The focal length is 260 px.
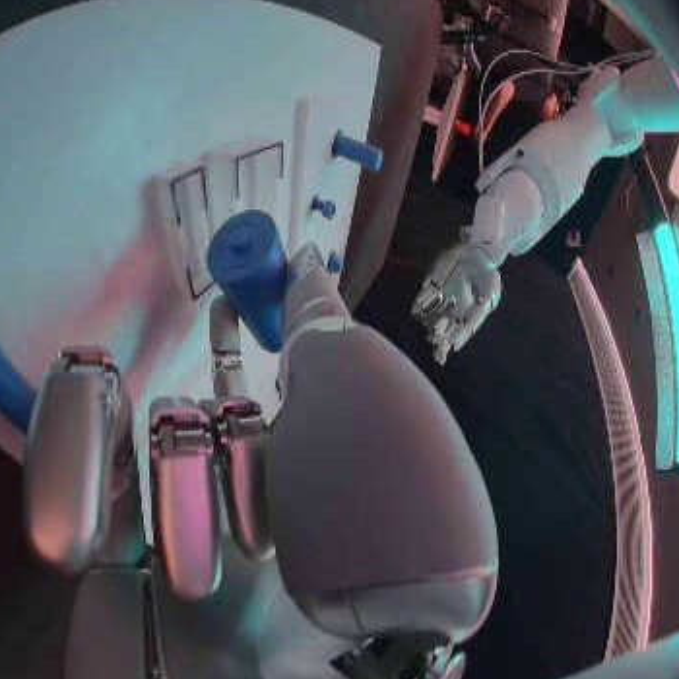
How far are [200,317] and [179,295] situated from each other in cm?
2.5

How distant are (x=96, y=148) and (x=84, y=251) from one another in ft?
0.111

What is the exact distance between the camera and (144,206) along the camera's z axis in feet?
0.297

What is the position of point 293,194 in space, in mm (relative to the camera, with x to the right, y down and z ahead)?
(-33, -92, 194)

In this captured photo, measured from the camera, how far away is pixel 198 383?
0.174 metres

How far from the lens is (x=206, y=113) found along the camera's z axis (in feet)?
0.329

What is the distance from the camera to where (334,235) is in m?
0.317

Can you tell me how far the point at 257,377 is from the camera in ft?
0.889

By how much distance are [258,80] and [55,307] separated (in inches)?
5.51

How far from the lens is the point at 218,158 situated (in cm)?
10.5

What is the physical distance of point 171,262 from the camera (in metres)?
0.117

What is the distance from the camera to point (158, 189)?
94mm

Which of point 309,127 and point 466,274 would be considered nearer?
point 309,127

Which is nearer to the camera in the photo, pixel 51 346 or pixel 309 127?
pixel 51 346

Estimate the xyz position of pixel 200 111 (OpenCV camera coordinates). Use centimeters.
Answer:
(-6.1, -9.0, 9.7)

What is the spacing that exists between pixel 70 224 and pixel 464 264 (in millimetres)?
426

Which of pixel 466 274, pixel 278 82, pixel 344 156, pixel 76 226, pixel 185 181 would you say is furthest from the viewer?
pixel 466 274

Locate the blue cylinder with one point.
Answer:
[251,274]
